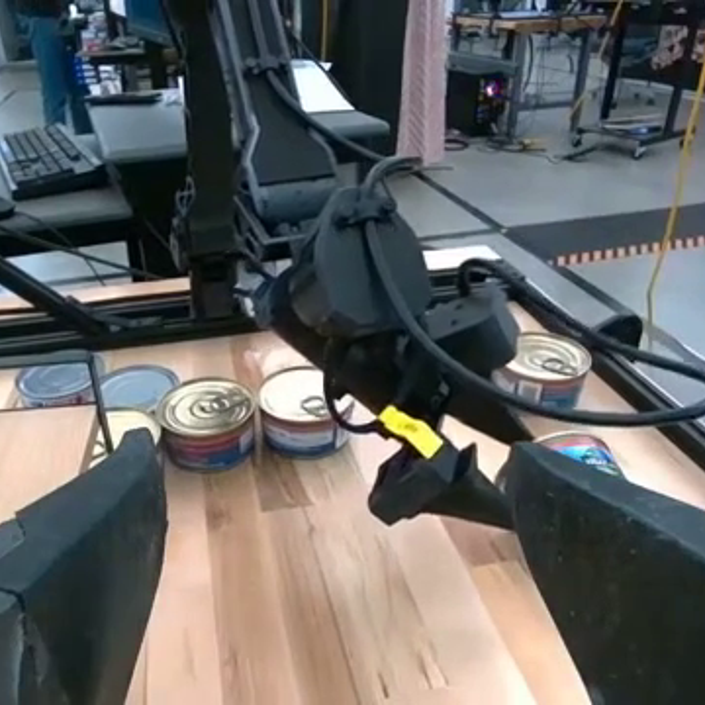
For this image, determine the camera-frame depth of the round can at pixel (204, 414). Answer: Around 54.0cm
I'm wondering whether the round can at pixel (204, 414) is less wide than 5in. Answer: Yes
